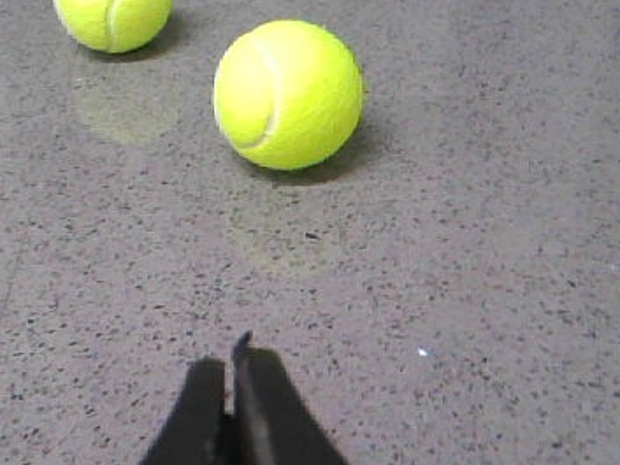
Does the gap between the lens and the spot at (545,23) exceed 1000mm? Reply YES or NO.
NO
How far away from the viewer does the spot at (394,79) sit? I need it in mm.
462mm
Judging from the image, how far is the spot at (443,44) from the spot at (406,446)? I need it in mm.
278mm
In this picture, how far from the camera is the spot at (406,446)? I need it in mm.
278mm
Depth estimate for the spot at (158,402), please. I need it in mm.
291mm
closest to cam between the spot at (443,44) and the spot at (606,406)?
the spot at (606,406)
Find the distance between the spot at (606,293) and the camera. I need it in mm.
332mm
How far is the spot at (545,23) from the spot at (606,293)? I need it in mm.
229mm
